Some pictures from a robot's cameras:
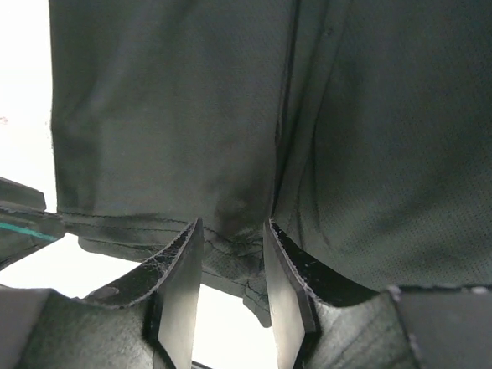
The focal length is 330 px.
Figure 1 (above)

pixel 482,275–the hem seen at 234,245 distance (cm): 11.3
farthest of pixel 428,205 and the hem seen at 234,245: hem seen at 234,245
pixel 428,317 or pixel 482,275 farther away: pixel 482,275
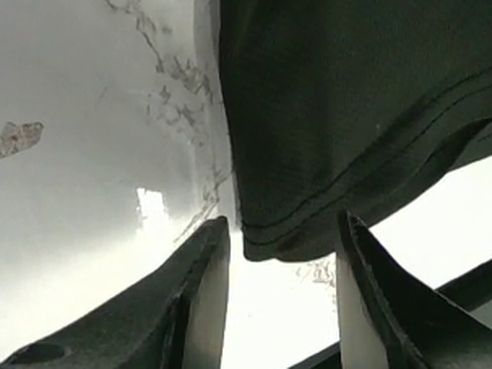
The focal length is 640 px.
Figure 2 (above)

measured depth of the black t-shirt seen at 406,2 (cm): 14.6
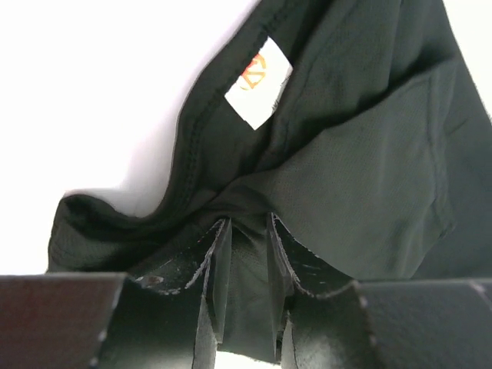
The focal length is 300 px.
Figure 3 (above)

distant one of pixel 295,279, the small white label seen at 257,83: small white label seen at 257,83
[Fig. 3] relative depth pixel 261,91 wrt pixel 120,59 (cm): 2.6
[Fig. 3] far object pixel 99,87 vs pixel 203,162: pixel 203,162
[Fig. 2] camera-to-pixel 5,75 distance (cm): 11.3
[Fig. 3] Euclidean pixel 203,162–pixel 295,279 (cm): 7.4
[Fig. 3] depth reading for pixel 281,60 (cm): 13.0
